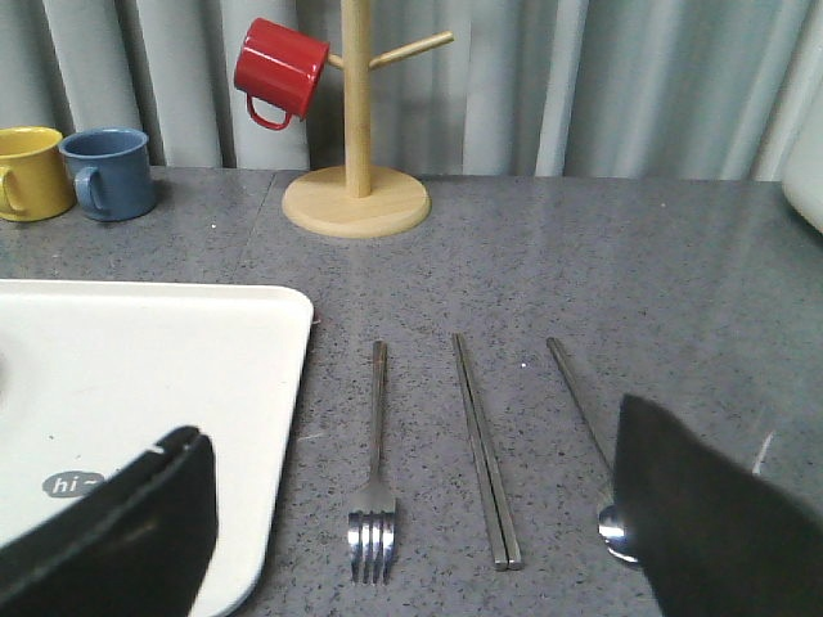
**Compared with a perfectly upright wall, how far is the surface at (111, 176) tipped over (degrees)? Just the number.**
2

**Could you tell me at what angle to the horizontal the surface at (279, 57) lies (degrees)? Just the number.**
57

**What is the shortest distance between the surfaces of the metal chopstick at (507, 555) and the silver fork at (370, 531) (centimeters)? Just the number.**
4.7

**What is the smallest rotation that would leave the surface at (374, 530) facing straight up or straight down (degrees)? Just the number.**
5

